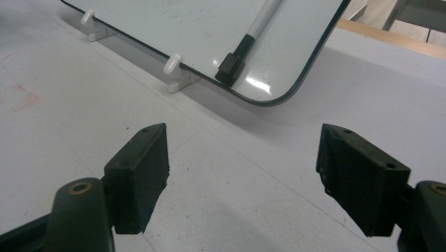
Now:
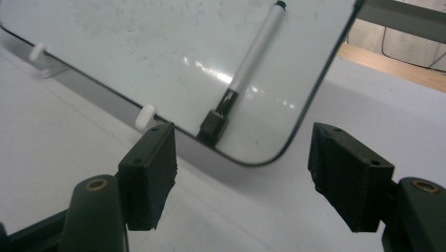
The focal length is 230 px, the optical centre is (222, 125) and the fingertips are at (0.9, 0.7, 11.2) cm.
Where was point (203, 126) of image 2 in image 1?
[221, 67]
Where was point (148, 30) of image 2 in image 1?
out of view
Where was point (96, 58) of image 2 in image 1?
[134, 19]
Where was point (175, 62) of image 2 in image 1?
[201, 18]
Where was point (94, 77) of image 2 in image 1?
[130, 34]
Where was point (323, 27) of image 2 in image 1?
out of view
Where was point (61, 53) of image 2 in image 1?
[106, 17]
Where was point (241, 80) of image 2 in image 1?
[258, 27]
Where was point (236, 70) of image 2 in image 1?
[253, 19]
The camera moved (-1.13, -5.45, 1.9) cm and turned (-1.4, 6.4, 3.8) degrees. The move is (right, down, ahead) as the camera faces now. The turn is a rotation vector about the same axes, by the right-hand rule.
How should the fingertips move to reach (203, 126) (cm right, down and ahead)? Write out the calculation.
Match in image 1: (221, 67)
Lens distortion: small
Corrected for the turn = (221, 67) rotated by (1.4, -6.4, -3.8) degrees = (191, 62)
Parallax in y = 62 − 126 = -64 px
Pixels from centre = 62 − 125 = -63 px
Depth = (focal length × move down − pixels from centre × move ahead) ÷ parallax = (230 × (-5.45) − (-63) × 1.9) ÷ (-64) = (-1253.5 − (-119.7)) ÷ (-64) = -1133.8 ÷ (-64) = 17.7 cm
Right of the camera = (x − centre x) × depth ÷ focal length = (203 − 222) × 17.7 ÷ 230 = -1.5 cm
Down from the camera = (y − centre y) × depth ÷ focal length = (126 − 125) × 17.7 ÷ 230 = 0.1 cm
From the fingertips = (right, down, depth) − fingertips = (-1.5, 0.1, 17.7) − (0.9, 0.7, 11.2) = (-2.4, -0.6, 6.5) cm
Would closing now pinch that exact spot? no
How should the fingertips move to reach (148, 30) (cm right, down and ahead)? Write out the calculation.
Match in image 1: out of view, so can't triangulate
Depth ≈ 21.3 cm
Right of the camera = (x − centre x) × depth ÷ focal length = (148 − 222) × 21.3 ÷ 230 = -6.9 cm
Down from the camera = (y − centre y) × depth ÷ focal length = (30 − 125) × 21.3 ÷ 230 = -8.8 cm
From the fingertips = (right, down, depth) − fingertips = (-6.9, -8.8, 21.3) − (0.9, 0.7, 11.2) = (-7.8, -9.5, 10.1) cm
Would closing now pinch that exact spot? no
